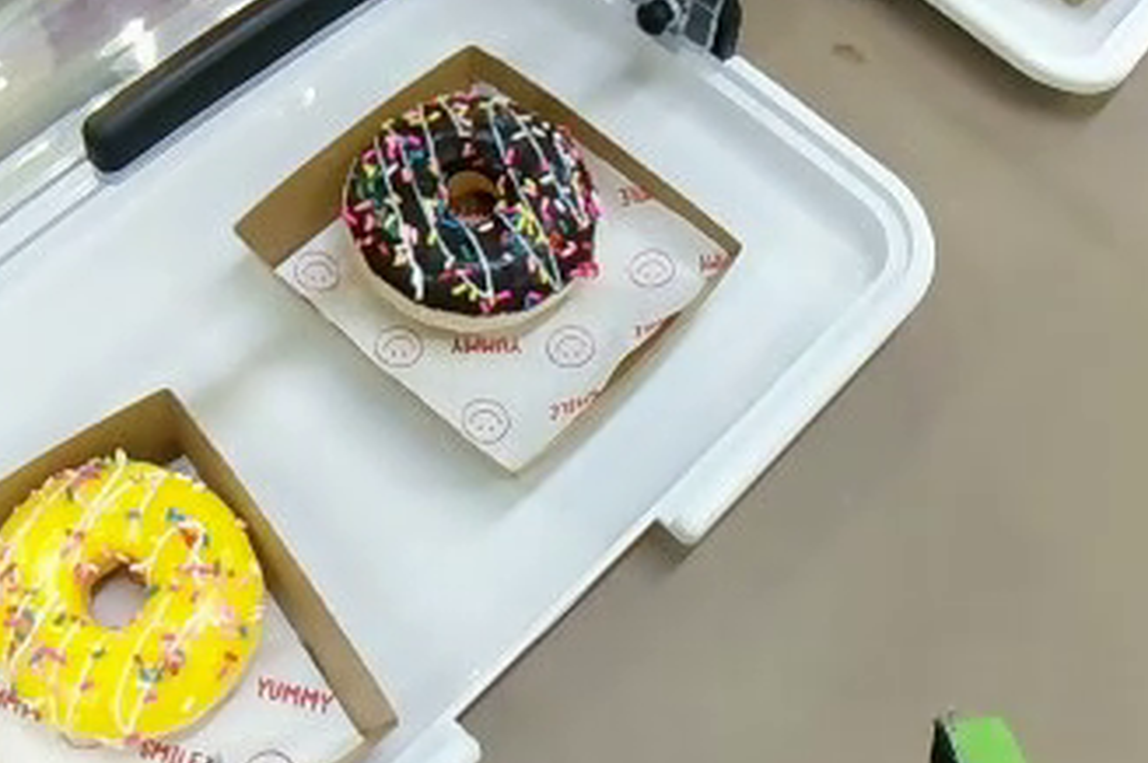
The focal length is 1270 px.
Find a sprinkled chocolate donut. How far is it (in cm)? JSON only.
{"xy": [474, 208], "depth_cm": 46.0}
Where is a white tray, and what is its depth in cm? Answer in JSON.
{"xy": [446, 558], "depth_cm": 43.4}
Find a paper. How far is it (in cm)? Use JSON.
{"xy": [516, 386], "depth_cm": 46.5}
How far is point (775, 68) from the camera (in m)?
0.554
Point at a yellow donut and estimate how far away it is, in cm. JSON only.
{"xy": [155, 673], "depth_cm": 37.3}
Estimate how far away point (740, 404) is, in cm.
47.1
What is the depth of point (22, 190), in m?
0.276
